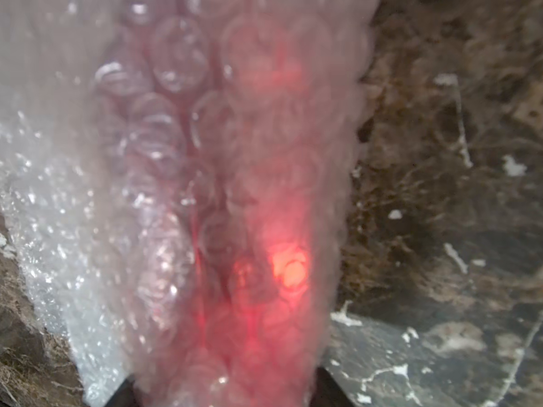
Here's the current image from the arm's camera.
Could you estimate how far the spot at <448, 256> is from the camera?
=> Roughly 102 millimeters.
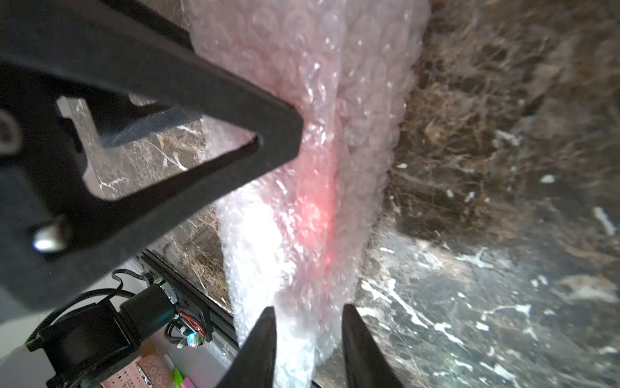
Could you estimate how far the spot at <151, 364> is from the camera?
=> Roughly 563 millimeters.
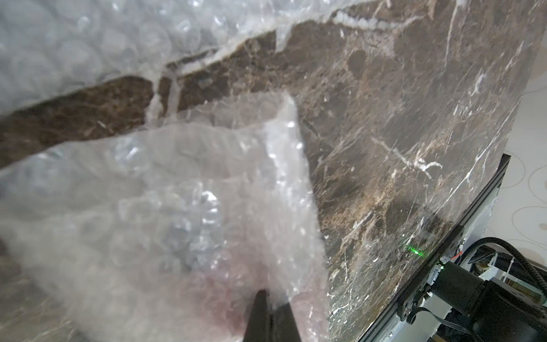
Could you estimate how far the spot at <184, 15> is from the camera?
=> Roughly 82 millimeters.
